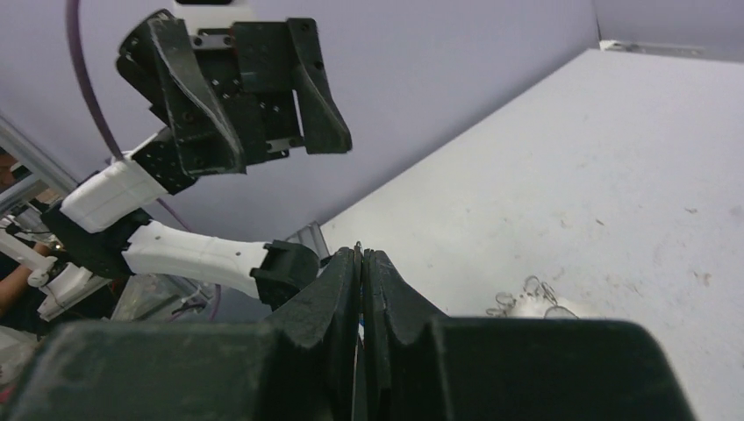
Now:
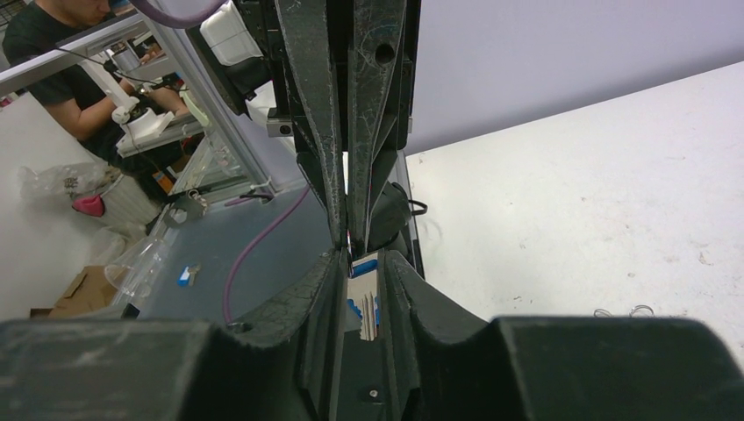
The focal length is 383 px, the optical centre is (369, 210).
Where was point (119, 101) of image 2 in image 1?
[34, 264]
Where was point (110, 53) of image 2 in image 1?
[12, 217]
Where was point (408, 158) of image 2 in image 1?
[322, 227]
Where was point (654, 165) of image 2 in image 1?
[512, 166]
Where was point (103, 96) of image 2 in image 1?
[16, 264]
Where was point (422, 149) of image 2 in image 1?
[333, 216]
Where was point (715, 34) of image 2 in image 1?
[522, 62]
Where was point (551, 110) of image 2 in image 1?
[428, 151]
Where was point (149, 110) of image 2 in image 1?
[69, 264]
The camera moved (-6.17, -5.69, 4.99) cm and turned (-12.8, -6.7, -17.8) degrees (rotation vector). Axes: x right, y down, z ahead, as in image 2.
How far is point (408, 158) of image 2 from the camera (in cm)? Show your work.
Same point in image 1: (322, 227)
Lens distortion: small
Corrected for the turn = (322, 227) rotated by (12.8, 6.7, 17.8) degrees = (376, 134)
Shift in x = 376 - 408 = -32 px
Pixels from centre = 376 - 369 = 7 px
Depth = (focal length * move right - pixels from centre * move ahead) / shift = (383 * (-6.17) - 7 * 4.99) / (-32) = (-2363.11 - 34.93) / (-32) = -2398.04 / (-32) = 74.9 cm
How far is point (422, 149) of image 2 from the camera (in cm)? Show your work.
Same point in image 1: (333, 216)
Lens distortion: small
Corrected for the turn = (333, 216) rotated by (12.8, 6.7, 17.8) degrees = (390, 126)
Shift in x = 390 - 422 = -32 px
Pixels from centre = 390 - 369 = 21 px
Depth = (focal length * move right - pixels from centre * move ahead) / shift = (383 * (-6.17) - 21 * 4.99) / (-32) = (-2363.11 - 104.79) / (-32) = -2467.9 / (-32) = 77.1 cm
